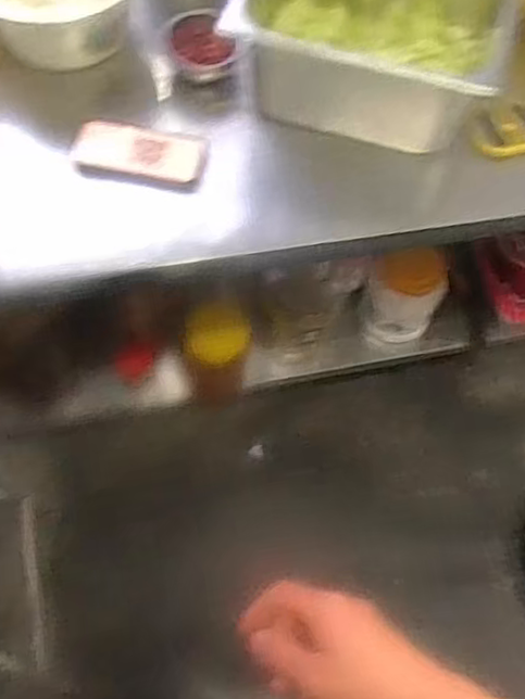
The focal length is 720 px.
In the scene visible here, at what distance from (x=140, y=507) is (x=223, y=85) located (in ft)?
2.696

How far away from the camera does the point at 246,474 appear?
4.801ft

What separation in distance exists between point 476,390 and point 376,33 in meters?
0.808

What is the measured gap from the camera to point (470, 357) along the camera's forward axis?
5.049 ft

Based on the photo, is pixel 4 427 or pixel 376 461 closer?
pixel 4 427

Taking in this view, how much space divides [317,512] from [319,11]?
36.52 inches

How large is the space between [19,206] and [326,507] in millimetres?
883

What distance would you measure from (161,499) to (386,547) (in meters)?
0.458

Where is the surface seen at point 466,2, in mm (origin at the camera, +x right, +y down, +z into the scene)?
(265, -452, 961)

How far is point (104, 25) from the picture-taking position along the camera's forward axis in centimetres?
96.8

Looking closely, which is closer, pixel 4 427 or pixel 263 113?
pixel 263 113

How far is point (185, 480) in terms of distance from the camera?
4.731 feet

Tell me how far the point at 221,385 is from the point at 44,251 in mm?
600

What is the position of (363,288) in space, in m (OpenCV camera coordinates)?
(0.192, -0.116, 1.394)

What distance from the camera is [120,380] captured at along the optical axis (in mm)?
1355

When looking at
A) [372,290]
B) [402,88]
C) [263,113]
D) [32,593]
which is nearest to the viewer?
[402,88]

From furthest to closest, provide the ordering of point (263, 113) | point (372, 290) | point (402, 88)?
point (372, 290)
point (263, 113)
point (402, 88)

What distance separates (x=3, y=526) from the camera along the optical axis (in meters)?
1.227

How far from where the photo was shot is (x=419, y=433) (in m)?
1.471

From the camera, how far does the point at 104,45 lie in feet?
3.216

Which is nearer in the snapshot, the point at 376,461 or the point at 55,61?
the point at 55,61

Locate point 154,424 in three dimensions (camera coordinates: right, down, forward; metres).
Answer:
(-0.214, 0.151, 1.410)

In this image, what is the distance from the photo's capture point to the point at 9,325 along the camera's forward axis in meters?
1.220
